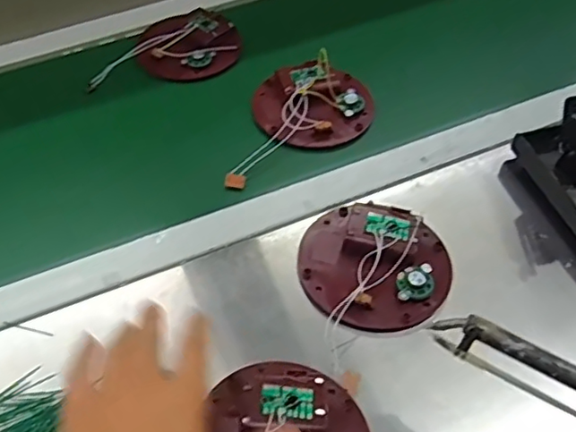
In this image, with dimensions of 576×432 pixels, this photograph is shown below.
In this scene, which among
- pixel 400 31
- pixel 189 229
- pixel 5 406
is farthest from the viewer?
pixel 400 31

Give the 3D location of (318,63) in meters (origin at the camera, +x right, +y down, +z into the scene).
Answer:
(0.026, -0.156, 0.629)

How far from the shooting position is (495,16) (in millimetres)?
1595

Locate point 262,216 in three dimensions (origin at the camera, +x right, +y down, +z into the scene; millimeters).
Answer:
(-27, 3, 532)

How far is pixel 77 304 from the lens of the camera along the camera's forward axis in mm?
466

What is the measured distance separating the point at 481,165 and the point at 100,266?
371 mm

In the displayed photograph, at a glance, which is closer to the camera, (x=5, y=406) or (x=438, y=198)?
(x=5, y=406)

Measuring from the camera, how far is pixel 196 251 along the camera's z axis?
509mm

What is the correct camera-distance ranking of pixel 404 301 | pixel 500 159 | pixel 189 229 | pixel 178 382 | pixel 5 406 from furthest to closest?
pixel 500 159 → pixel 189 229 → pixel 404 301 → pixel 5 406 → pixel 178 382

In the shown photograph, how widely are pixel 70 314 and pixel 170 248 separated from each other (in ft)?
0.34

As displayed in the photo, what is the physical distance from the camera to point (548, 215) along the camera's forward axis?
550 mm

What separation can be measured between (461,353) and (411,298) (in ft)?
0.38

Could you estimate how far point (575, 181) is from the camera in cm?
55.3

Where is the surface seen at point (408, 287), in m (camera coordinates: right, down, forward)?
(0.091, 0.059, 0.476)

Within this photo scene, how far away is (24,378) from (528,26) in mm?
1509

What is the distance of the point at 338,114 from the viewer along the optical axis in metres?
0.61

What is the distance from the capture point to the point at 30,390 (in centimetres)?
41.4

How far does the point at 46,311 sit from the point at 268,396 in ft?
0.66

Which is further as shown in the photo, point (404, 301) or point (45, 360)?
point (404, 301)

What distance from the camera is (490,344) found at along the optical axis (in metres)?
0.35

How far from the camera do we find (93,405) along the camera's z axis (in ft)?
1.03

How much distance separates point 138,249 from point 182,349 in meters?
0.16

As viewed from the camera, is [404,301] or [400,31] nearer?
[404,301]
